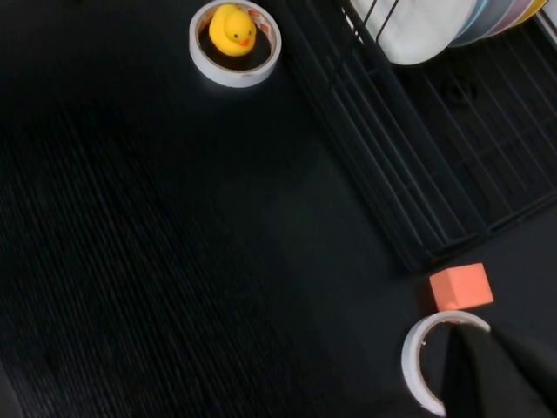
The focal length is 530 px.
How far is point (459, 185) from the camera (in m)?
0.403
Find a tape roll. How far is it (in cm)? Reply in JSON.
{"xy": [427, 360], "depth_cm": 49.4}
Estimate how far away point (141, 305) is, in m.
0.460
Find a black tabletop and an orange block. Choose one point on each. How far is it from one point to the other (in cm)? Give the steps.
Black tabletop: at (156, 245), depth ≈ 47.8 cm
Orange block: at (462, 286), depth ≈ 48.6 cm
Difference across the image ≈ 28.1 cm
Depth difference = 48.6 − 47.8 = 0.8 cm
Distance = √(difference across the image² + depth difference²) = √(28.1² + 0.8²) = 28.1 cm
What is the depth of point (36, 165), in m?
0.479
